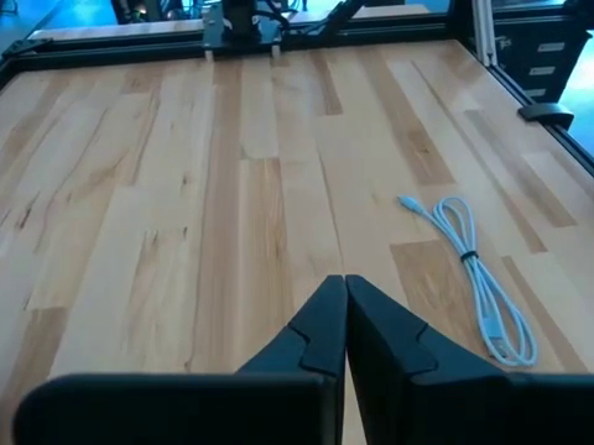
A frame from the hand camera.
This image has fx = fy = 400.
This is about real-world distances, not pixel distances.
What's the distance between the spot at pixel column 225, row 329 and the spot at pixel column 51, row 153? Around 13.2 inches.
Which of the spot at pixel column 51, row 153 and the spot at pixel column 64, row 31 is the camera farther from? The spot at pixel column 64, row 31.
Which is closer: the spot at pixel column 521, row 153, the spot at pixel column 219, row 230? The spot at pixel column 219, row 230.
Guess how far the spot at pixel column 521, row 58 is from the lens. Around 26.8 inches.
